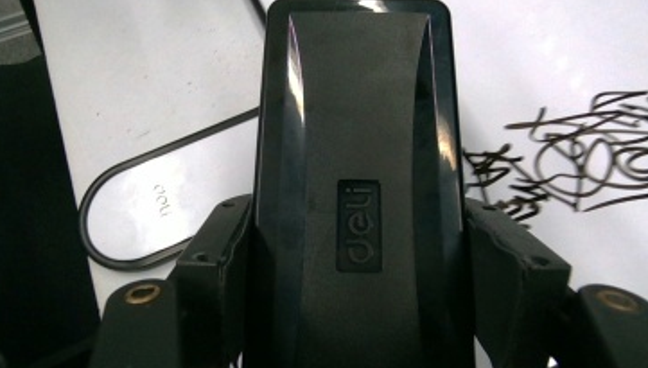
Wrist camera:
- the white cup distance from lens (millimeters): no white cup in this image
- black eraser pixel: column 356, row 203
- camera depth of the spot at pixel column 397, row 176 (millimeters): 79
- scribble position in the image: column 598, row 158
